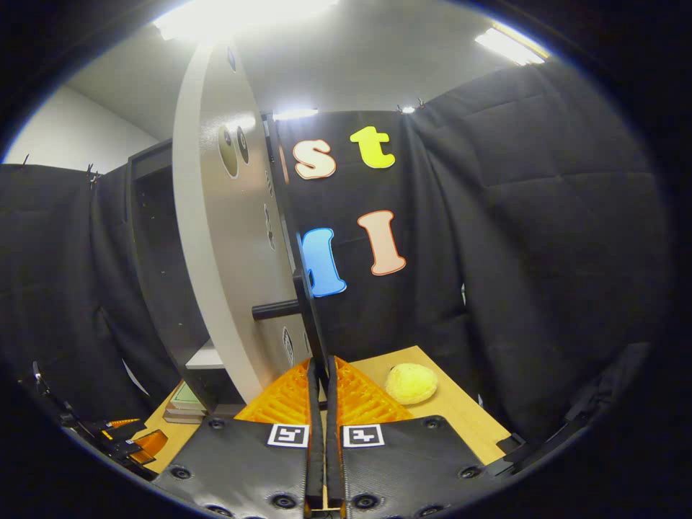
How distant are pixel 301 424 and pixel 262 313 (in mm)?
64

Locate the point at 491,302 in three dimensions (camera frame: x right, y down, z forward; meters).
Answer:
(0.282, 0.089, 0.371)

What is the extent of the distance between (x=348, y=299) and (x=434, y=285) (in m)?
0.182

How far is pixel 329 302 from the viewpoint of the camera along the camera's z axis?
1.396 ft

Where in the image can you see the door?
(221, 238)

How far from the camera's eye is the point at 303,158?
1.306 ft

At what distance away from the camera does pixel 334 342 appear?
435mm

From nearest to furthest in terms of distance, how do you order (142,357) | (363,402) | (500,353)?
(363,402), (500,353), (142,357)

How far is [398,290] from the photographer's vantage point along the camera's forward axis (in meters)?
0.459

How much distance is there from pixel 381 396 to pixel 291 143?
464 mm

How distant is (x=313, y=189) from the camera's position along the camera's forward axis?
0.407 meters

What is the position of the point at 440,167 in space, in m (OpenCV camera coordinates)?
(0.201, -0.217, 0.420)

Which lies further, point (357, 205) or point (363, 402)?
point (357, 205)

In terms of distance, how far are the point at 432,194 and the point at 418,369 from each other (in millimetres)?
375

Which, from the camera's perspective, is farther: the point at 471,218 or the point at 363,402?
the point at 471,218

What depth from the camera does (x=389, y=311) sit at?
1.502 feet

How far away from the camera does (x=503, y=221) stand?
12.94 inches

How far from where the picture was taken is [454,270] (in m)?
0.438
